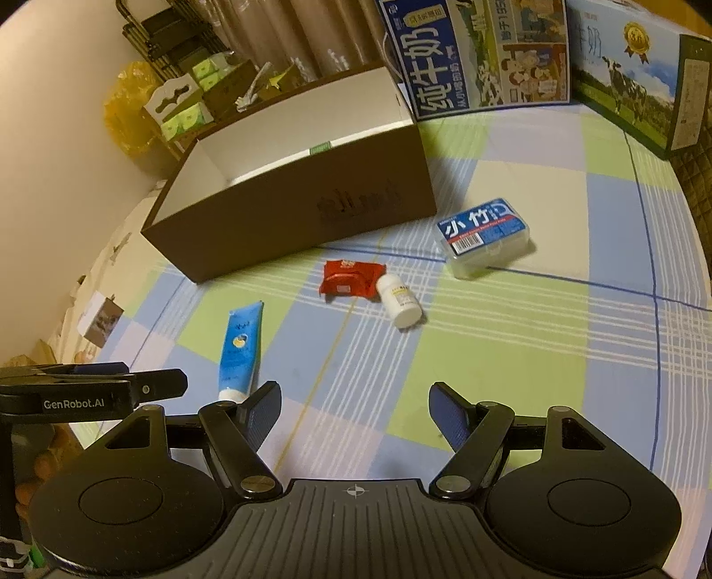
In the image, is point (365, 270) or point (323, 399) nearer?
point (323, 399)

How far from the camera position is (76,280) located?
4.323 feet

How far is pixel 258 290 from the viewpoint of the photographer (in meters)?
0.392

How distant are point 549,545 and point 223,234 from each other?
1.308ft

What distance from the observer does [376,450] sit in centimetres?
24.8

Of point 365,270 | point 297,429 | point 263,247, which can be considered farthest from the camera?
point 263,247

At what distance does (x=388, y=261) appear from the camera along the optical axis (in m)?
0.350

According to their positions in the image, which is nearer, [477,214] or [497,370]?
[497,370]

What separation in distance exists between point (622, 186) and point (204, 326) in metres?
0.558

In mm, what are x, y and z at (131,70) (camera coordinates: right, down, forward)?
(-1136, -1199, 1061)

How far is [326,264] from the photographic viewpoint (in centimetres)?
35.2

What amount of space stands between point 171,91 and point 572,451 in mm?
1841

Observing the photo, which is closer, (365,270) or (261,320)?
(365,270)

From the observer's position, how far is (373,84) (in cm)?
43.2

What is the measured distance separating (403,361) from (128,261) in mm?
1389

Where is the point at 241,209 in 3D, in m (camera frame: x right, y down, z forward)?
(-0.124, -0.106, 0.336)

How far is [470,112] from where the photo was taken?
1.491ft

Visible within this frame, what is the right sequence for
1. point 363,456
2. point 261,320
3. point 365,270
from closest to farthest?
1. point 363,456
2. point 365,270
3. point 261,320

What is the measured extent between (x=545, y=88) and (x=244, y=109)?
1102 millimetres

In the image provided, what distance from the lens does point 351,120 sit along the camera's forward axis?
1.599ft

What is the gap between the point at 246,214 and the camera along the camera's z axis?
0.343 metres

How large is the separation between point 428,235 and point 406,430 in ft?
0.673

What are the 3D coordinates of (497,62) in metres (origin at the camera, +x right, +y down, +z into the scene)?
(0.213, -0.369, 0.366)
